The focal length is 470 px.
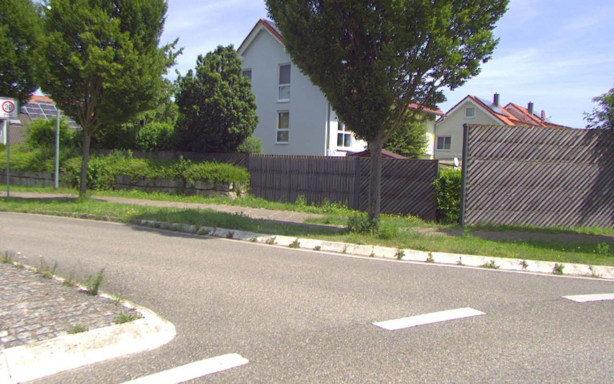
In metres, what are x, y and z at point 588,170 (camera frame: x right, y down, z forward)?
(8.28, -0.62, 14.70)

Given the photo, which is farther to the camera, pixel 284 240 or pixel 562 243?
pixel 562 243

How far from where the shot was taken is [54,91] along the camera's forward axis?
46.8 ft

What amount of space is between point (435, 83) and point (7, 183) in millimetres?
24380

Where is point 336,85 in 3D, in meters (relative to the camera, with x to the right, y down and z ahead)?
(0.60, -2.14, 9.88)

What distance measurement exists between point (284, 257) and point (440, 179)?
1110 cm

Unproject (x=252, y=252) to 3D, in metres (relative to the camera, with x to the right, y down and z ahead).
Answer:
(-0.99, 1.03, 8.34)

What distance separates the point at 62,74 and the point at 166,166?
6.96 meters

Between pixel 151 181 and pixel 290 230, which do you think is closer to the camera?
pixel 290 230

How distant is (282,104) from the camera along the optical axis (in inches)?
1133

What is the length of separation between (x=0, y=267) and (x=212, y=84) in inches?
597

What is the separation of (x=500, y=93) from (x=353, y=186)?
33092 millimetres

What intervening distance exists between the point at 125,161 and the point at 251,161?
21.0 feet

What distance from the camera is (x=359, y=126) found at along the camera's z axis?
1027cm

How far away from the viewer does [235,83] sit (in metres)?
20.1

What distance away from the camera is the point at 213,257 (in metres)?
7.75

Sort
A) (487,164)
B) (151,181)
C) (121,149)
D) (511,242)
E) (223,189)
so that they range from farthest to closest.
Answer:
(121,149) → (151,181) → (223,189) → (487,164) → (511,242)

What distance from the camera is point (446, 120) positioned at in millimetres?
44869

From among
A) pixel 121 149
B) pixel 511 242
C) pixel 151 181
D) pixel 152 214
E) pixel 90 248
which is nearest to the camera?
pixel 90 248

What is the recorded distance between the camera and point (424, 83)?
9707 millimetres

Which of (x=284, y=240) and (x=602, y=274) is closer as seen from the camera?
(x=602, y=274)

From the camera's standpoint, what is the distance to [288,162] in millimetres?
19709

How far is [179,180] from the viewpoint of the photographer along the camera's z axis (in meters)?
20.1
